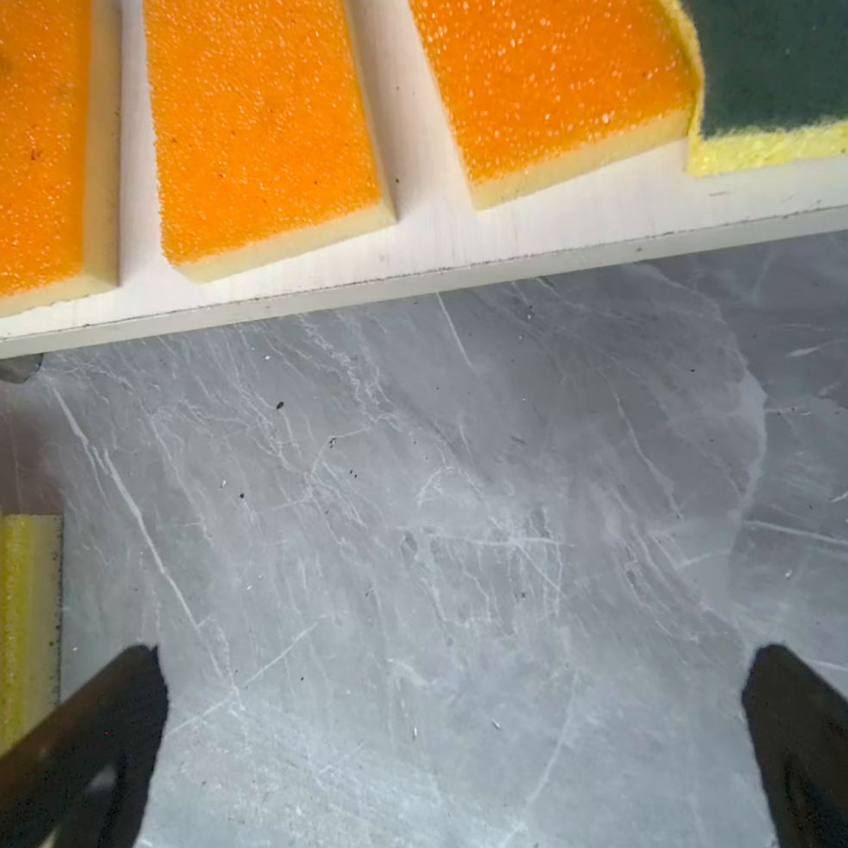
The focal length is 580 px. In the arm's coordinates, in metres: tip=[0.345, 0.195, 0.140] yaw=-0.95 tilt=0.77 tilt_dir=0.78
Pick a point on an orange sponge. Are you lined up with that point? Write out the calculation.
Orange sponge: at (267, 163)
Where the gripper would land if lowered straight down: (519, 602)
Error right in the image ~ -0.070 m
Error up in the image ~ 0.122 m
Image right, in the arm's axes = (cos(yaw), sin(yaw)) = (cos(-0.95), sin(-0.95)) = (0.582, -0.813)
Image up, in the arm's axes = (-sin(yaw), cos(yaw)) = (0.813, 0.582)
Move = error right * image right + error up * image up = -0.070 * (0.582, -0.813) + 0.122 * (0.813, 0.582) = (0.058, 0.128) m
Target = tip + move = (0.345, 0.195) + (0.058, 0.128) = (0.403, 0.323) m
Distance to move = sqrt(0.058**2 + 0.128**2) = 0.141 m
Lined up (within 0.02 m)? 0.141 >= 0.02, so no
